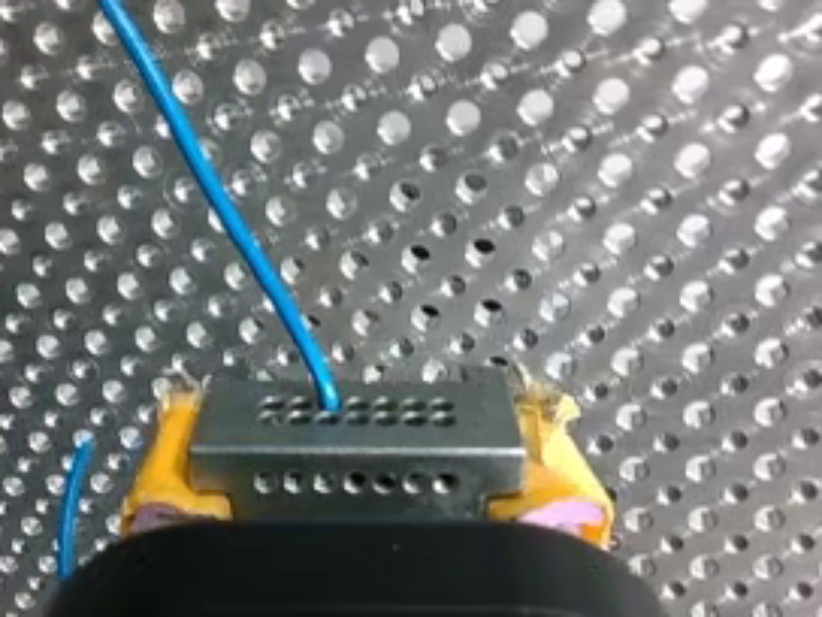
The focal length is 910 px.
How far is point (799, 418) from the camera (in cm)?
27.7
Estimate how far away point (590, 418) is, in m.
0.292
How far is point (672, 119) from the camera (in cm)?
24.3
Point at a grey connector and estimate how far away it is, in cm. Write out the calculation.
Position in the image: (352, 424)
Edge pixels: (191, 443), (521, 443)
Size in pixels = 521 - 191 = 330 px
True size ≈ 4.2 cm
Distance from the camera = focal length × true size / size in pixels = 910 × 4.2 / 330 = 11.6 cm
